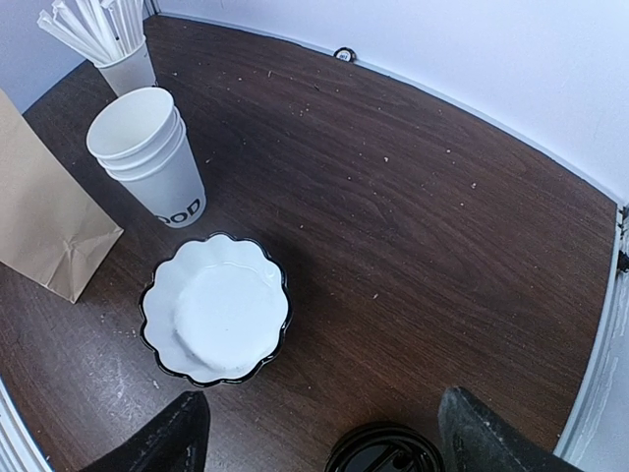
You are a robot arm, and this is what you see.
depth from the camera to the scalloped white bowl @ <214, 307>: 30.4 centimeters.
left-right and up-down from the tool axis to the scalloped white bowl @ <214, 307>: Left by 10.2 centimeters and down by 10.0 centimeters.
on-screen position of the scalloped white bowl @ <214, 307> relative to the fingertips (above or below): Above.
